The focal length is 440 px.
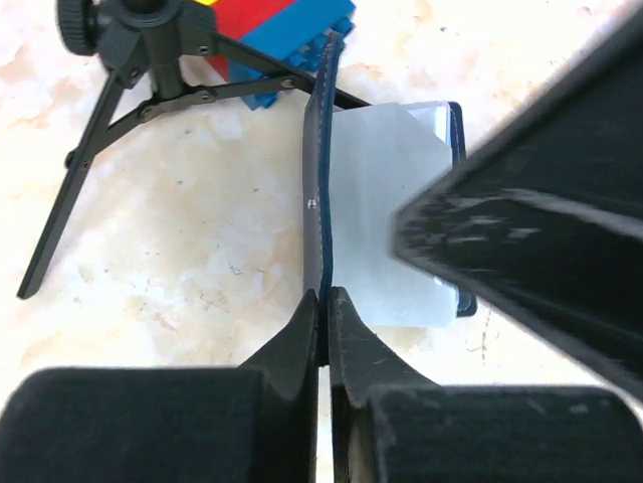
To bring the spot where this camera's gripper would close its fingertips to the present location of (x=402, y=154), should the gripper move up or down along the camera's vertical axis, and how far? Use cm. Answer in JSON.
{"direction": "up", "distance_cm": 5.5}

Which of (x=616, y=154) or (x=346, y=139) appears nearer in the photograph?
(x=616, y=154)

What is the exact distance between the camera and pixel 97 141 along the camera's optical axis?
16.5 centimetres

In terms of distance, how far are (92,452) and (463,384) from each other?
0.215 metres

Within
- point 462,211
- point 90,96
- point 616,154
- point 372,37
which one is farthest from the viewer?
point 372,37

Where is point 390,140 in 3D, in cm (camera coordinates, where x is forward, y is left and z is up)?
(18.2, -2.9, 4.2)

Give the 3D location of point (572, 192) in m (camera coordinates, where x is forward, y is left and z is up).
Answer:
(0.078, -0.046, 0.009)

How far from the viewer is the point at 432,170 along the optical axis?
0.176m

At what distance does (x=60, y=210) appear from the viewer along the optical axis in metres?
0.168

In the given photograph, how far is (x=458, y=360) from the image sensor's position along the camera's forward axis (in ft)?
0.720

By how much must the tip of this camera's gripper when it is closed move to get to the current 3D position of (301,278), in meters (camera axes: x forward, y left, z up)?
(0.061, 0.012, 0.002)

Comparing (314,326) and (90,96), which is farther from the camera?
(90,96)

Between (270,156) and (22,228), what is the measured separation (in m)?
0.115

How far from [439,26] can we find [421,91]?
0.146 feet

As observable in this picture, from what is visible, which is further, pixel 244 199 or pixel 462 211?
pixel 244 199

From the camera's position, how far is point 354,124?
0.186 meters

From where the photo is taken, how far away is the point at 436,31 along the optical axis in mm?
250

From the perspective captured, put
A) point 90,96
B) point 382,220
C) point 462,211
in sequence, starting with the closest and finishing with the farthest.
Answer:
point 462,211 → point 382,220 → point 90,96

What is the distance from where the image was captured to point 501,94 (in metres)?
0.252

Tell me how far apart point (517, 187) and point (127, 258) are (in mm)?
170

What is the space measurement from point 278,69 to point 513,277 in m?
0.136

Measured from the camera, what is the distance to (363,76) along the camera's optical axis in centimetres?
23.6

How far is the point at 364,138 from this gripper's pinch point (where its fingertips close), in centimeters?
7.4

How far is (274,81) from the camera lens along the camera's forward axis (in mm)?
187

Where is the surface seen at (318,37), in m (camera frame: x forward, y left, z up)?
(0.201, 0.001, 0.095)

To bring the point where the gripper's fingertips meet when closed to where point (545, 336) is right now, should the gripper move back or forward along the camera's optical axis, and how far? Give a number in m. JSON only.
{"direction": "back", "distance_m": 0.070}

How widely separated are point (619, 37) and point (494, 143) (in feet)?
0.086
